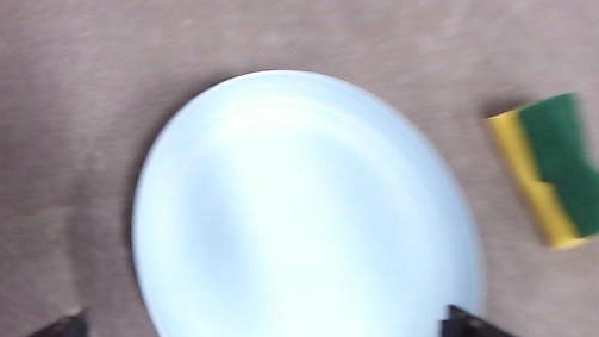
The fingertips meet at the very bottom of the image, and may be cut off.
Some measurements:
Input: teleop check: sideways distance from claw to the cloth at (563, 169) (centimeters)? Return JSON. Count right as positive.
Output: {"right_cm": 19.9}
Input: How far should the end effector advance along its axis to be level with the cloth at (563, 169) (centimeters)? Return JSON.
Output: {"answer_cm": 23.9}
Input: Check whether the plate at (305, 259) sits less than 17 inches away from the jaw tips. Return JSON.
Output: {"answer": true}
